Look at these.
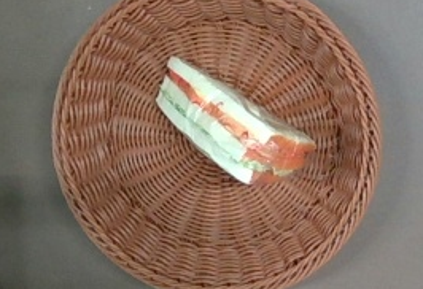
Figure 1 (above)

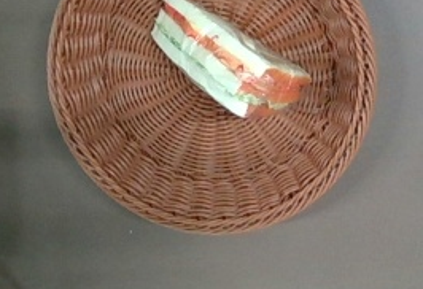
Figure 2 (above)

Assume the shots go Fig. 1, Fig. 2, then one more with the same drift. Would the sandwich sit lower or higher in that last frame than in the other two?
Higher
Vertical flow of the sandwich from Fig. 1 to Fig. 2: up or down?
Up
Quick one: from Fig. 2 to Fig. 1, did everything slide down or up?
Down
